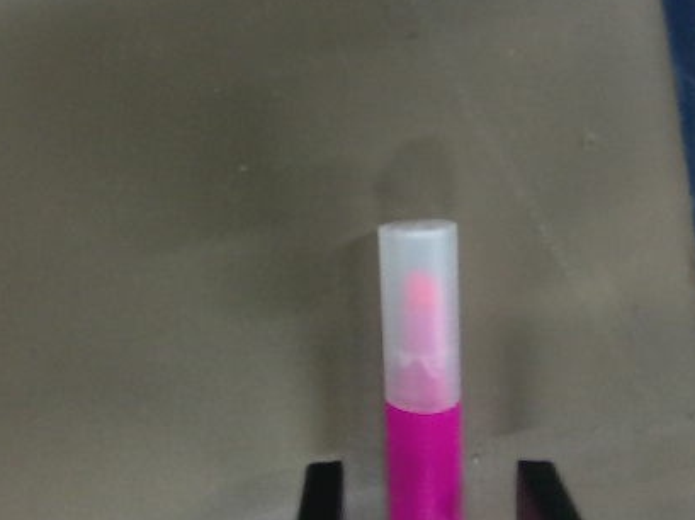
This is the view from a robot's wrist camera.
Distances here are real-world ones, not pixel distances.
Euclidean distance point (x=281, y=245) to point (x=434, y=113) ... 4.0 cm
point (x=434, y=113) distance from viewpoint ... 15.5 cm
point (x=265, y=514) distance from viewpoint ... 17.0 cm
straight-line distance point (x=167, y=247) to point (x=294, y=488) ... 5.8 cm
measured distance point (x=7, y=398) to point (x=265, y=514) ... 5.8 cm
